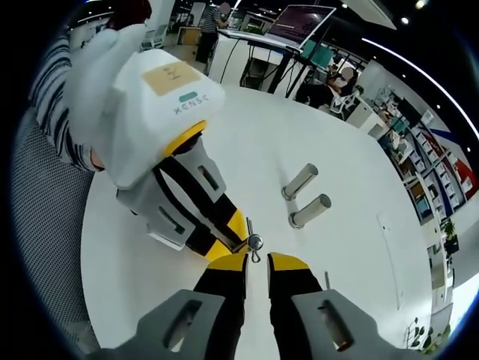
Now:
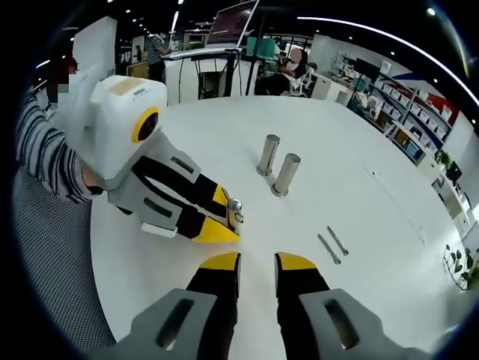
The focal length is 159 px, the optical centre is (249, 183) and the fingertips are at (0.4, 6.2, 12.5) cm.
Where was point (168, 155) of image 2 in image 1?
[196, 161]
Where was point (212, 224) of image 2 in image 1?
[221, 247]
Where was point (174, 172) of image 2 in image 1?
[197, 183]
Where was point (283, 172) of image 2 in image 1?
[309, 208]
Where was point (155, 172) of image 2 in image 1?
[179, 177]
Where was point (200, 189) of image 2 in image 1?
[218, 210]
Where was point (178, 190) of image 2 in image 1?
[198, 202]
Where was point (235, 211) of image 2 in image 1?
[252, 249]
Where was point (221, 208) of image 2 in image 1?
[233, 235]
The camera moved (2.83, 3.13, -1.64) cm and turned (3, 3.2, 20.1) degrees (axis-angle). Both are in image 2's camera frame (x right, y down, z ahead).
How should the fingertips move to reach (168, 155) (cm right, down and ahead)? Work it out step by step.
In image 1: (196, 161)
Lens distortion: too large to triangulate
Depth ≈ 13.7 cm
Right of the camera ≈ -7.9 cm
Down from the camera ≈ -2.7 cm
Offset = (right, down, depth) - fingertips = (-7.9, -2.7, 13.7) - (0.4, 6.2, 12.5) = (-8.3, -8.9, 1.2) cm
Is that point where the fingertips would close? no
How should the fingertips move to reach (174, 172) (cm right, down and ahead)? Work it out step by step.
In image 1: (197, 183)
Lens distortion: small
With the camera's turn undone = (197, 183) rotated by (-3, -3.2, -20.1) degrees = (192, 211)
Disparity in y = 211 - 172 = 39 px
Pixels from centre = 211 - 183 = 28 px
Depth = (focal length × move down - pixels from centre × move ahead) / disparity = (159 × 3.13 - 28 × (-1.64)) / 39 = (497.67 - (-45.92)) / 39 = 543.59 / 39 = 13.9 cm
Right of the camera ≈ -7.1 cm
Down from the camera ≈ -1.1 cm
Offset = (right, down, depth) - fingertips = (-7.1, -1.1, 13.9) - (0.4, 6.2, 12.5) = (-7.5, -7.3, 1.4) cm
Is that point where the fingertips would close? no
